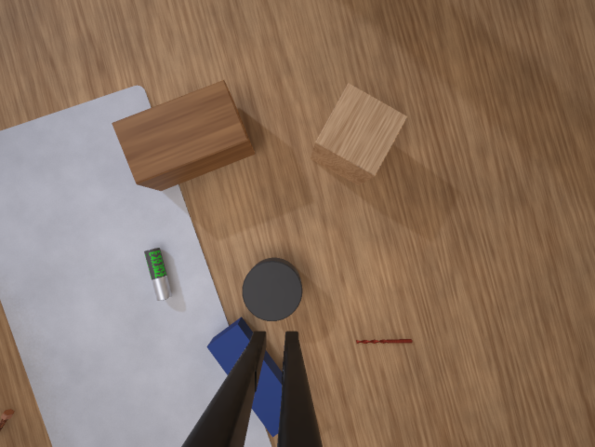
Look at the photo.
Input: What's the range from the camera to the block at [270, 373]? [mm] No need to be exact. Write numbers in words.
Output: Two hundred sixty millimetres
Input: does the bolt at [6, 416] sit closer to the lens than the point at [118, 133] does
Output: No
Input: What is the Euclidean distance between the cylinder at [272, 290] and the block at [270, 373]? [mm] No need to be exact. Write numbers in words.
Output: Eighty millimetres
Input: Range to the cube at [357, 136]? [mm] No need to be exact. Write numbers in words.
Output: Two hundred thirty-one millimetres
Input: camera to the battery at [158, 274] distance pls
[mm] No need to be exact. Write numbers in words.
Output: Two hundred sixty-six millimetres
